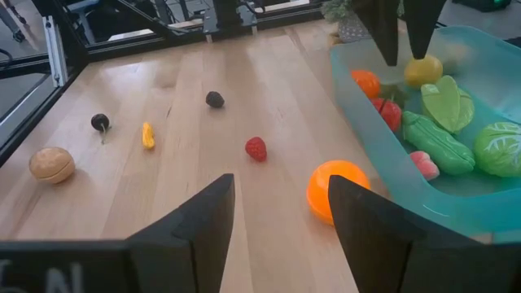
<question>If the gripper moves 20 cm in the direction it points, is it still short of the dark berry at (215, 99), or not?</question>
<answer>yes</answer>
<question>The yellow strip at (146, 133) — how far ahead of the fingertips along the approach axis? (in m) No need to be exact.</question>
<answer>about 0.24 m</answer>
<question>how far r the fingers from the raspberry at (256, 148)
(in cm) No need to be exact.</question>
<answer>about 19 cm</answer>
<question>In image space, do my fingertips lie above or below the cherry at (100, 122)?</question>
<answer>below</answer>
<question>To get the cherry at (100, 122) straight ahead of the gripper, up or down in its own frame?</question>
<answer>down</answer>
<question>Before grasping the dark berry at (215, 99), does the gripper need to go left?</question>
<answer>yes</answer>
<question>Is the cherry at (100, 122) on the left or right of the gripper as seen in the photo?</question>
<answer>left</answer>
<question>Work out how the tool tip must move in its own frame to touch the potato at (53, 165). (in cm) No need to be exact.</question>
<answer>left by 25 cm, then down by 7 cm, then forward by 18 cm</answer>
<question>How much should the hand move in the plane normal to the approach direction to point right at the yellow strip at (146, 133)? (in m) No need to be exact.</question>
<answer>left by 0.17 m, then down by 0.06 m</answer>
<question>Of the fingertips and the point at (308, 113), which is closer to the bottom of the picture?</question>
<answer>the fingertips</answer>
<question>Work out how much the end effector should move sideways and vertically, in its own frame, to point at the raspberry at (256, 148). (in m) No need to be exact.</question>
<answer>left by 0.02 m, then down by 0.05 m</answer>
